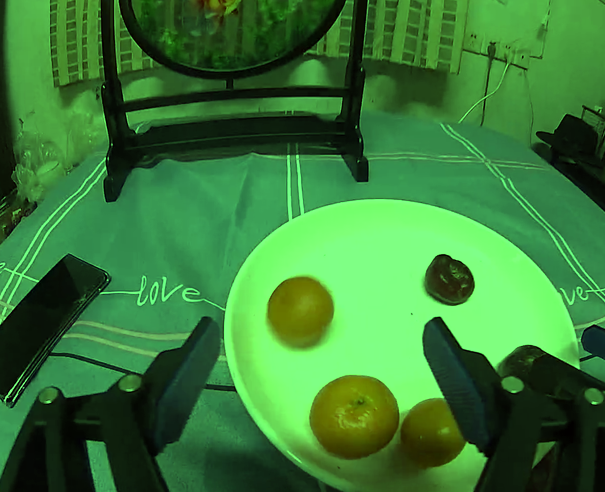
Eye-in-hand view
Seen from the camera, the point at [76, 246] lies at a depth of 10.6 inches.
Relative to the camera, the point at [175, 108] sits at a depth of 37.2 inches.
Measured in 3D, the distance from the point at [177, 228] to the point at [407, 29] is 33.2 inches.
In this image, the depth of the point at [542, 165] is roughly 17.6 inches.
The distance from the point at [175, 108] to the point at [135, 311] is 37.2 inches.
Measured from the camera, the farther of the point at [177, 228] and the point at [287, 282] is the point at [177, 228].
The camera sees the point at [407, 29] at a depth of 28.0 inches.
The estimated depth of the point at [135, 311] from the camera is 8.6 inches.
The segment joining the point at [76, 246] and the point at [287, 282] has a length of 9.6 inches.
